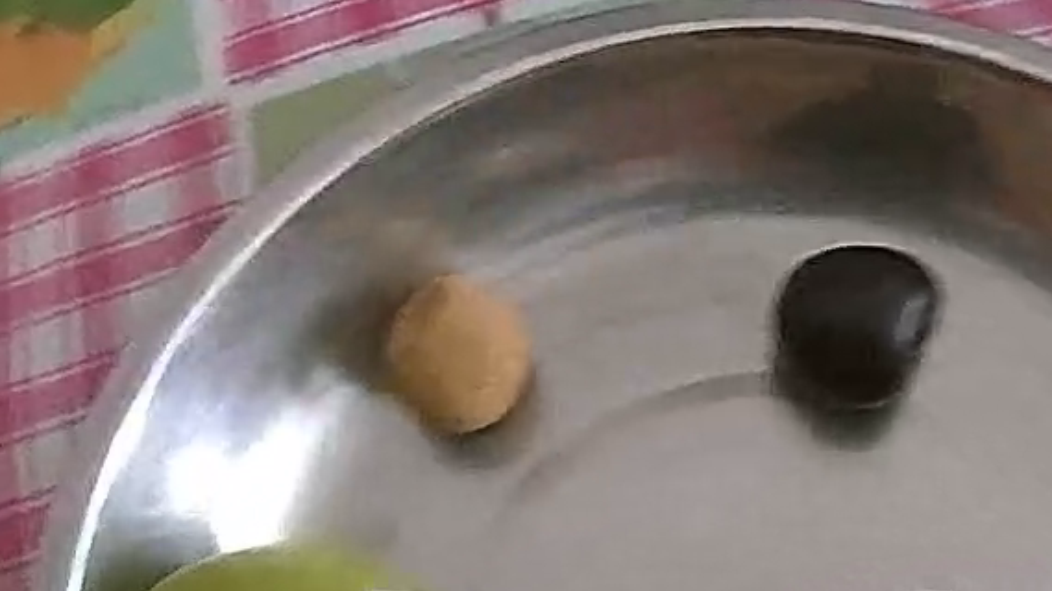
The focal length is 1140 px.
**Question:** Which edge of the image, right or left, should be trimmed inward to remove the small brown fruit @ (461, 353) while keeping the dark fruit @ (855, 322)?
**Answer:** left

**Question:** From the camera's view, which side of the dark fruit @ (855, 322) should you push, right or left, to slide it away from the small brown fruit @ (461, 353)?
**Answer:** left

